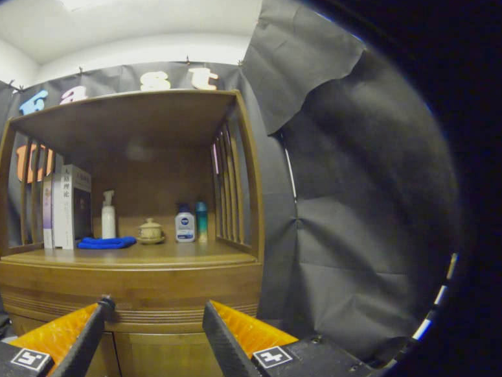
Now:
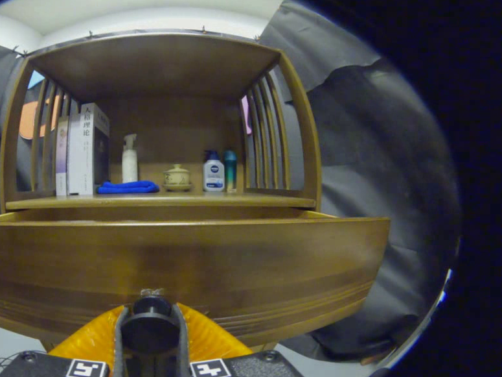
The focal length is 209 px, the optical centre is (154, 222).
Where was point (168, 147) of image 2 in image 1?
[143, 199]
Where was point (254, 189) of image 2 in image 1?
[221, 239]
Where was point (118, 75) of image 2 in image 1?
[91, 135]
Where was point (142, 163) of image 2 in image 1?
[120, 217]
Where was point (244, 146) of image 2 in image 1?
[214, 194]
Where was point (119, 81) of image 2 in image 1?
[94, 139]
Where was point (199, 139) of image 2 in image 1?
[175, 188]
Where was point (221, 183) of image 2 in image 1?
[191, 234]
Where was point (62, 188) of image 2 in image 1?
[48, 242]
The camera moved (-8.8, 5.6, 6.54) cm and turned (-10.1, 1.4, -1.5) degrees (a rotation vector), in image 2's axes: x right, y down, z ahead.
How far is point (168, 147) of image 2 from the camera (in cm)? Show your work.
In image 1: (143, 199)
Lens distortion: too large to triangulate
Estimated depth ≈ 58.7 cm
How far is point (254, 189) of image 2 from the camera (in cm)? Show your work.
In image 1: (221, 239)
Lens distortion: too large to triangulate
Estimated depth ≈ 50.5 cm
